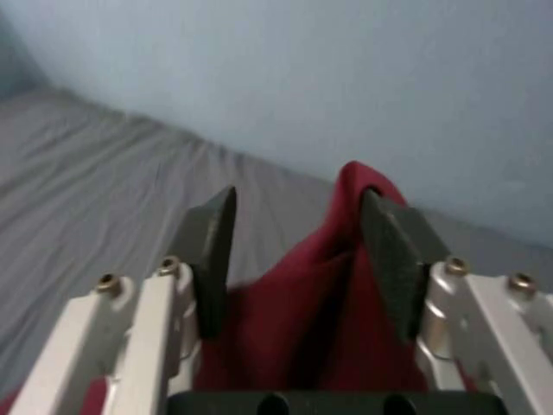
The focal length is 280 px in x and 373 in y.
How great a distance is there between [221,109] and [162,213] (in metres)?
0.250

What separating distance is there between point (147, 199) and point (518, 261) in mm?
570

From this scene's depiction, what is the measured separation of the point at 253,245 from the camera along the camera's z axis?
0.405m

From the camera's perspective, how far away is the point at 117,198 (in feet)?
1.590

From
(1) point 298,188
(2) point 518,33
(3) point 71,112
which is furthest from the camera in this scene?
(3) point 71,112

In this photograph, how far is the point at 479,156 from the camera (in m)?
0.414

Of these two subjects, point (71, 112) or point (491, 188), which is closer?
point (491, 188)

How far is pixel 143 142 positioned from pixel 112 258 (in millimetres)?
227

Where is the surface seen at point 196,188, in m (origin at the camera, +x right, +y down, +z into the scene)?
(-0.134, -0.026, 0.484)

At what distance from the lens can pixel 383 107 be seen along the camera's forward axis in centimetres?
44.9

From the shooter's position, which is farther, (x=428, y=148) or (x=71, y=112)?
(x=71, y=112)

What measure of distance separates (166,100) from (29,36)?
56.7cm

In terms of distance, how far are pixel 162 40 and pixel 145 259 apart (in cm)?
40.1

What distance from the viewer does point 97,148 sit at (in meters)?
0.574

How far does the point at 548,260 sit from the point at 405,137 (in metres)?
0.228

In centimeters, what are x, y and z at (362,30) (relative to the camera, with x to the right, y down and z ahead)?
(13.2, -19.8, 41.1)

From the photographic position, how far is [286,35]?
0.472 m

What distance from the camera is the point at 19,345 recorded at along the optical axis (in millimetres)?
355

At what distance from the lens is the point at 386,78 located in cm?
42.5

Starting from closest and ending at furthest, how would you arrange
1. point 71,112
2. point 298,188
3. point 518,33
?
point 518,33 < point 298,188 < point 71,112

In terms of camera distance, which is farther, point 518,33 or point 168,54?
point 168,54

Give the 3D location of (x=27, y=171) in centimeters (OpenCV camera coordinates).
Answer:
(-49.0, -5.5, 54.6)

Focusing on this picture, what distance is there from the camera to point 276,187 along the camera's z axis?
473mm
